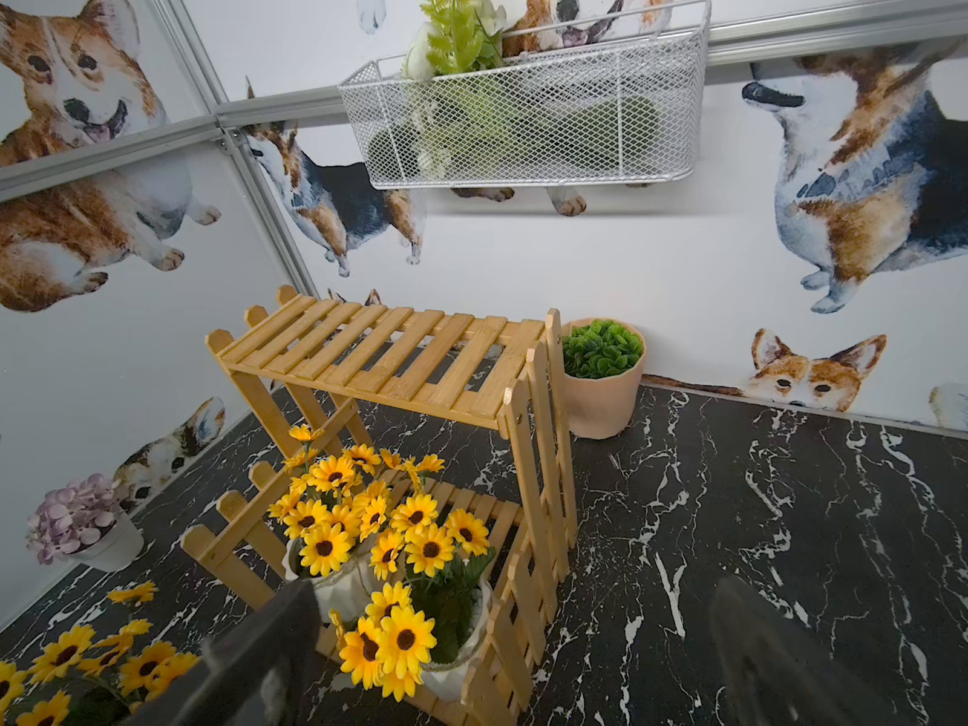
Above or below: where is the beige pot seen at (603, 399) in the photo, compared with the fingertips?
Above
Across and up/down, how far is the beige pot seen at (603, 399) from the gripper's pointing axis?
10.9 centimetres right / 18.0 centimetres down
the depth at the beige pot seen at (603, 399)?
Approx. 52.3 centimetres
